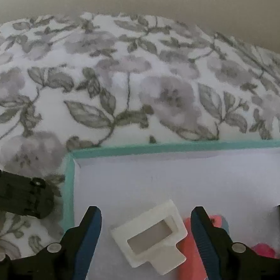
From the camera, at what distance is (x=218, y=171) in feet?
0.600

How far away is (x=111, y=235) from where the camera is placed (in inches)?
5.81

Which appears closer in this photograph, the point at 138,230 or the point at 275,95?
the point at 138,230

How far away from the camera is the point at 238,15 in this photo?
312 millimetres

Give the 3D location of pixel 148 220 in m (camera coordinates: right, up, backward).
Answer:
(0.006, -0.054, -0.124)

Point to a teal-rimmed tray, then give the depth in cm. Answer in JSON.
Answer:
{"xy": [70, 197], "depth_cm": 13.6}

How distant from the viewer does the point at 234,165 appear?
0.615ft

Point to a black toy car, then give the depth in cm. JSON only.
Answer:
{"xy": [14, 194], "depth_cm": 13.6}

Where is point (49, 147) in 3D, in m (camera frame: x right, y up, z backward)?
(-0.089, -0.006, -0.179)

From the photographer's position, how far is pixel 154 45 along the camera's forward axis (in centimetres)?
26.5

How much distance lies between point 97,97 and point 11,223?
0.525ft

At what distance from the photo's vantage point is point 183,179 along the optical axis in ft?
0.576

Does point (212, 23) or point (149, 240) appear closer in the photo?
point (149, 240)

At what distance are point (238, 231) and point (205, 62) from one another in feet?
0.755

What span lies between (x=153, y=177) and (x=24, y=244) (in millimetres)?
137

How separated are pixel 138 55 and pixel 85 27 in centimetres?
11.5

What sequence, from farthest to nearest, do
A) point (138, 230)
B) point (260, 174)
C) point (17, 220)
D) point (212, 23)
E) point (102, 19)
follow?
point (212, 23)
point (102, 19)
point (260, 174)
point (17, 220)
point (138, 230)

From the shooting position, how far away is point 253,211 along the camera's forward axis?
0.168 m

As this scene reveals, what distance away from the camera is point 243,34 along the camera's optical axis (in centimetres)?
34.7
